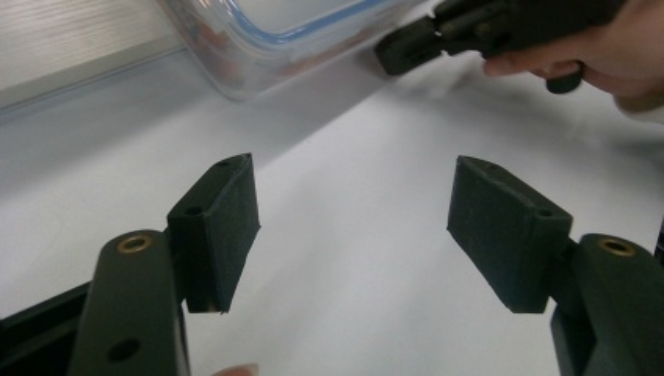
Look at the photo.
Camera-to-container located at (259,47) range? Roughly is fine. Depth: 15 centimetres.
Need the farther of the point at (614,179) and the point at (118,231) from the camera. That's the point at (614,179).
What's the distance between the point at (558,248) and the container located at (259,47)? Roughly is fine. Estimated: 14 centimetres.
Which has the larger distance to the camera, the point at (137,90) or the point at (306,331)? The point at (137,90) is farther.
Checking: how far is the point at (608,129) from the point at (393,306)? Roughly is fine. Close to 28 centimetres.
